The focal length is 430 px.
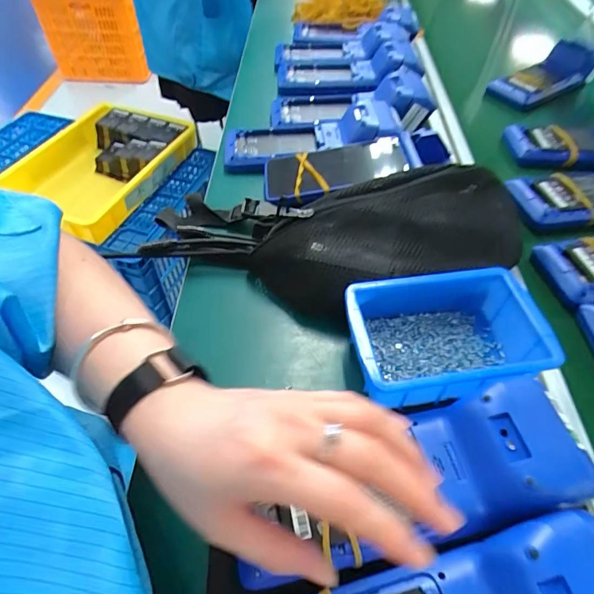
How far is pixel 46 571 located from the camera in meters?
0.177

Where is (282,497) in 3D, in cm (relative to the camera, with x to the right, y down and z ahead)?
(-0.6, 8.6, 18.5)

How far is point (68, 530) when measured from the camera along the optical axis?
18.1 cm

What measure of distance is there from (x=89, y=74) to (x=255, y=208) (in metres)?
1.734

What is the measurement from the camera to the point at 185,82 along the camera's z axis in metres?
1.054

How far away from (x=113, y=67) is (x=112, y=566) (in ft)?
6.514

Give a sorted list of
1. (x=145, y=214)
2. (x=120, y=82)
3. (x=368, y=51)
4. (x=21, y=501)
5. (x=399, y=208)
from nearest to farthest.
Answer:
(x=21, y=501) → (x=399, y=208) → (x=368, y=51) → (x=145, y=214) → (x=120, y=82)

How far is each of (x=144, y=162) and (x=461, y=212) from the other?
772mm

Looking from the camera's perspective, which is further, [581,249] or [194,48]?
[194,48]

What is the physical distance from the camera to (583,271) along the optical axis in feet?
1.399

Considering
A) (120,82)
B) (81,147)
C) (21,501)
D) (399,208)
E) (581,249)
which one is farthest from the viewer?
(120,82)

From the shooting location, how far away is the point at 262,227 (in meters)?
0.425

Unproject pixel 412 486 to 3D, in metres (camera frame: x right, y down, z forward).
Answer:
(0.052, 0.086, 0.194)

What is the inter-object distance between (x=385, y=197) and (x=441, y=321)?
0.125m

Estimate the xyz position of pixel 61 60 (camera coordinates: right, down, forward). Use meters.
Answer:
(-0.961, -0.966, 1.756)

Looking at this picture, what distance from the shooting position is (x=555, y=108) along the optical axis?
2.361 ft

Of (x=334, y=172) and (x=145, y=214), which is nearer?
(x=334, y=172)

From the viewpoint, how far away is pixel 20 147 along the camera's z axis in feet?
3.600

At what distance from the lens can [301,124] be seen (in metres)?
0.575

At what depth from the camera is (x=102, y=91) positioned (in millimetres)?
1820

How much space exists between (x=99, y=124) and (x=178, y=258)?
797 millimetres

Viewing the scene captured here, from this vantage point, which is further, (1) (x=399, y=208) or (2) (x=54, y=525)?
(1) (x=399, y=208)

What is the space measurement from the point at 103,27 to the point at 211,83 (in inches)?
35.93
